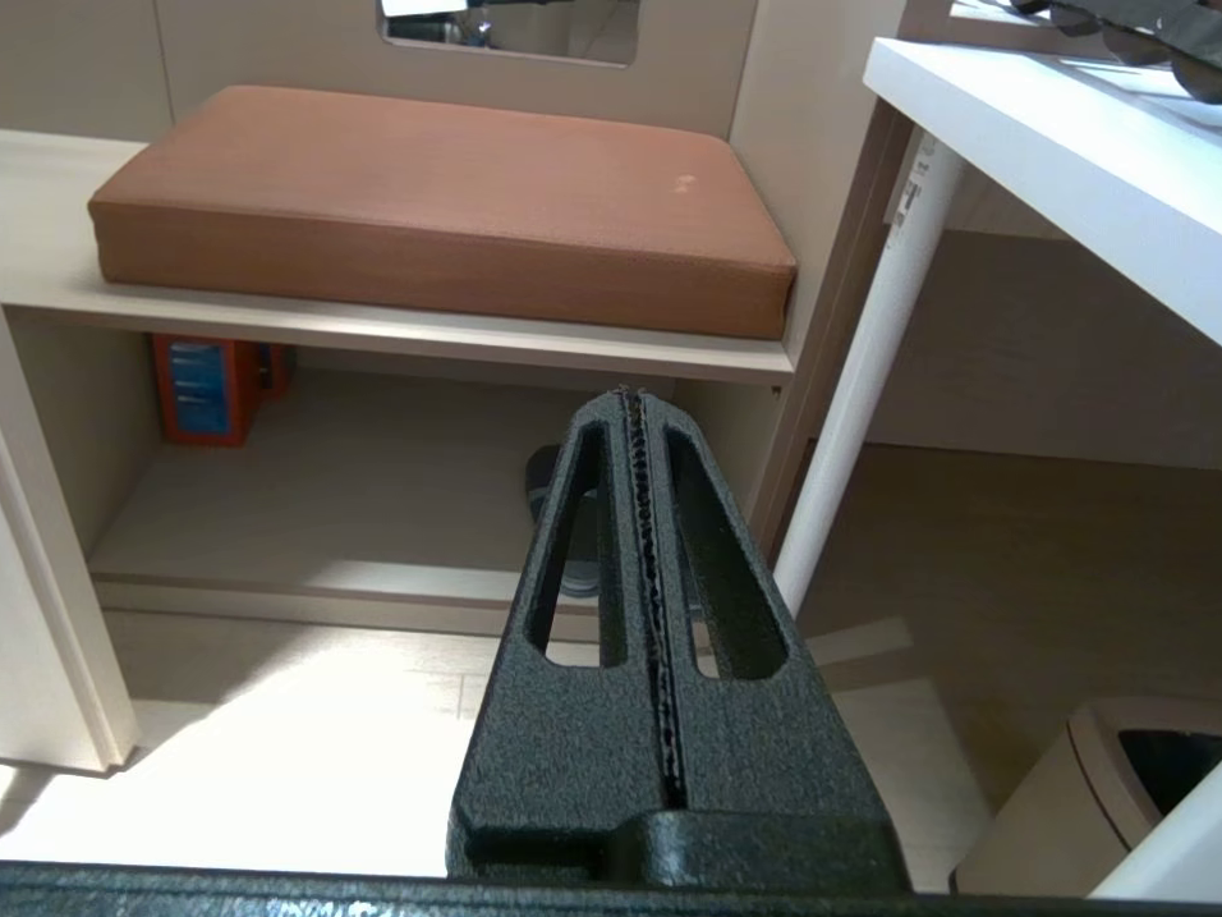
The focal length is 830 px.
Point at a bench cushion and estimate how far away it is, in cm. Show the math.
Location: (321, 196)
Edge pixels: (113, 177), (780, 236)
Apparent span = sqrt((780 - 113)^2 + (236 - 177)^2) = 670 px
Real span ≈ 66.0 cm
Distance from the camera = focal length * real span / apparent span = 830 * 66.0 / 670 = 81.8 cm
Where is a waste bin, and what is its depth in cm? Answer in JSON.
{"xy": [1139, 746], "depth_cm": 67.8}
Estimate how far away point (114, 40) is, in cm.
106.7
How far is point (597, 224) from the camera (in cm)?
81.6
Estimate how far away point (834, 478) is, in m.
0.78
